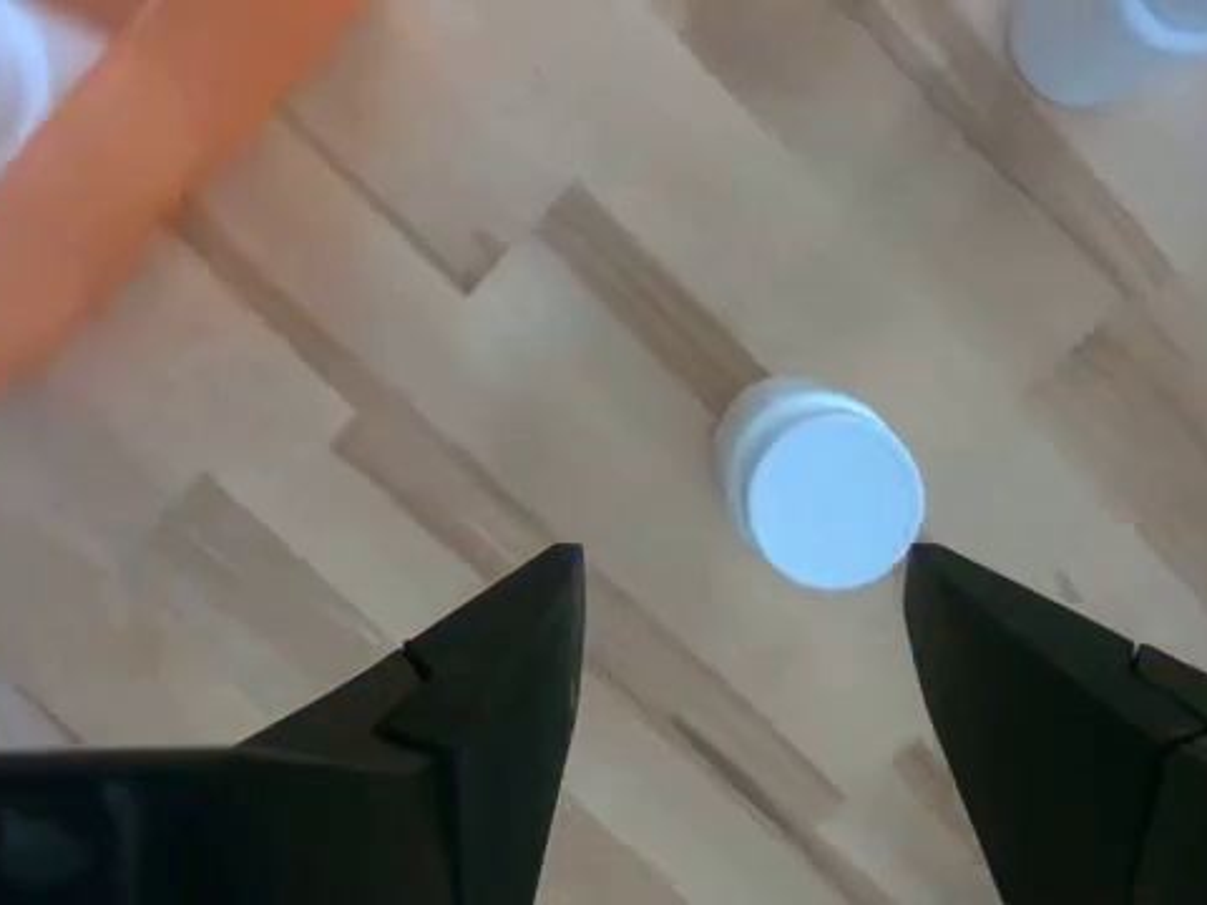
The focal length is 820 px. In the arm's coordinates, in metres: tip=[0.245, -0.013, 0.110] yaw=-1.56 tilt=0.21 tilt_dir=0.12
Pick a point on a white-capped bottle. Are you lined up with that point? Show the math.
White-capped bottle: pixel (823, 486)
Where the gripper would land: (747, 506)
Offset right in the picture: about 0.015 m
Offset up in the picture: about 0.004 m
Picture right, in the arm's axes = (cos(yaw), sin(yaw)) = (cos(-1.56), sin(-1.56)) = (0.011, -1.000)
Picture up, in the arm's axes = (-sin(yaw), cos(yaw)) = (1.000, 0.011)
Move = offset right * picture right + offset up * picture up = 0.015 * (0.011, -1.000) + 0.004 * (1.000, 0.011) = (0.004, -0.015) m
New position = tip + move = (0.245, -0.013) + (0.004, -0.015) = (0.249, -0.028) m
Length of the move = sqrt(0.004^2 + (-0.015)^2) = 0.016 m
Lined up (within 0.02 m)? 0.016 < 0.02, so yes
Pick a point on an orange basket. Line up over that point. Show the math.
Orange basket: pixel (114, 187)
Where the gripper would land: (747, 506)
Offset right in the picture: about -0.141 m
Offset up in the picture: about 0.067 m
Picture right, in the arm's axes = (cos(yaw), sin(yaw)) = (cos(-1.56), sin(-1.56)) = (0.011, -1.000)
Picture up, in the arm's axes = (-sin(yaw), cos(yaw)) = (1.000, 0.011)
Move = offset right * picture right + offset up * picture up = -0.141 * (0.011, -1.000) + 0.067 * (1.000, 0.011) = (0.065, 0.142) m
New position = tip + move = (0.245, -0.013) + (0.065, 0.142) = (0.310, 0.129) m
Length of the move = sqrt(0.065^2 + 0.142^2) = 0.156 m
Lined up already (within 0.02 m)? 0.156 >= 0.02, so no
